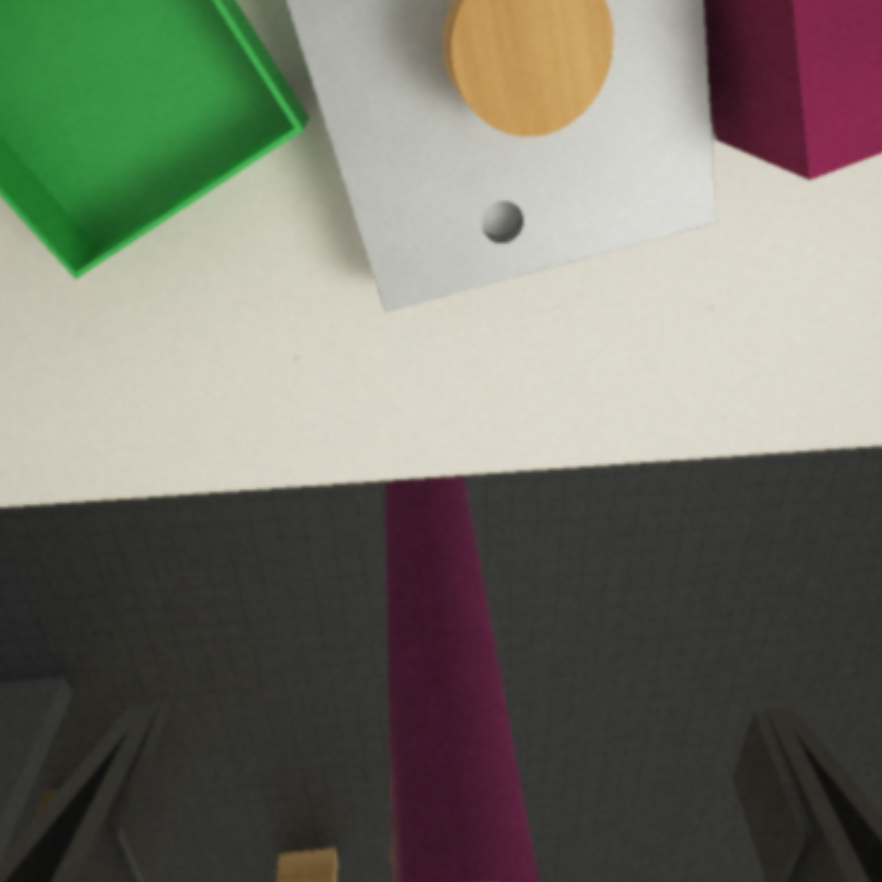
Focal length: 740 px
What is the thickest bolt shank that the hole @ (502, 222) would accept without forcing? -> Approx. 1.3 centimetres.
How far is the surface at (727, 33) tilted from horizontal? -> Approx. 90 deg.
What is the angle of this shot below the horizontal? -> Approx. 59 deg.
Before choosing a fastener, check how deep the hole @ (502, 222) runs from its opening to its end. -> Approx. 0.9 centimetres.
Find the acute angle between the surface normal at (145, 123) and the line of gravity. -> Approx. 0 deg.
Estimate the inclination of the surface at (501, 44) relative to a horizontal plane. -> Approx. 0 deg.
